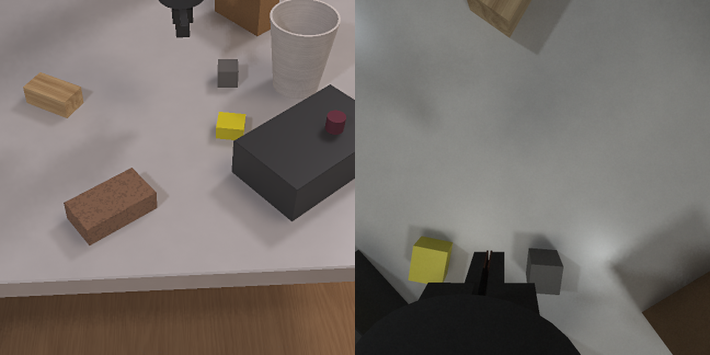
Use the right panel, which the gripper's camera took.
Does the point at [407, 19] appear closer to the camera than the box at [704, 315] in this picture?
Yes
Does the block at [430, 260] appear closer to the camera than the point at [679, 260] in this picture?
Yes
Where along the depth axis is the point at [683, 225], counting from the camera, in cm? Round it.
24 centimeters
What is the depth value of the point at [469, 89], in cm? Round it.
19 centimeters
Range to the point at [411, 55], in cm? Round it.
18 centimeters
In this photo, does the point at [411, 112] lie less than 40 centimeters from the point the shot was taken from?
Yes
